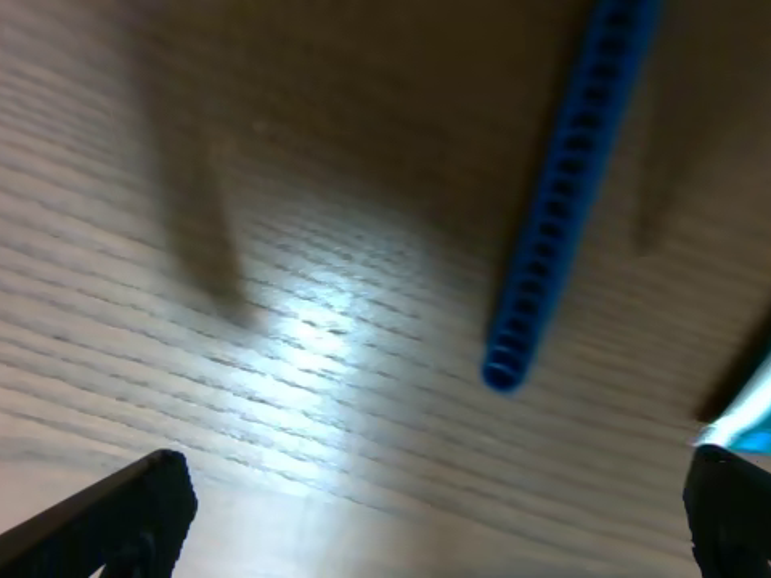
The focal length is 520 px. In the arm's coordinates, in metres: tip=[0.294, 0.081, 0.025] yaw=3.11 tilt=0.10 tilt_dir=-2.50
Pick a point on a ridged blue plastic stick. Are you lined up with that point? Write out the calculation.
Ridged blue plastic stick: at (559, 193)
Where the gripper would land: (410, 368)
Error right in the image ≈ 0.032 m
Error up in the image ≈ 0.045 m
Image right, in the arm's axes = (cos(yaw), sin(yaw)) = (cos(3.11), sin(3.11)) = (-1.000, 0.032)
Image up, in the arm's axes = (-sin(yaw), cos(yaw)) = (-0.032, -1.000)
Move = error right × image right + error up × image up = 0.032 × (-1.000, 0.032) + 0.045 × (-0.032, -1.000) = (-0.033, -0.044) m
Goal = tip + move = (0.294, 0.081) + (-0.033, -0.044) = (0.261, 0.037) m
Distance to move = √((-0.033)² + (-0.044)²) = 0.055 m
Lined up (within 0.02 m)? 0.055 ≥ 0.02, so no
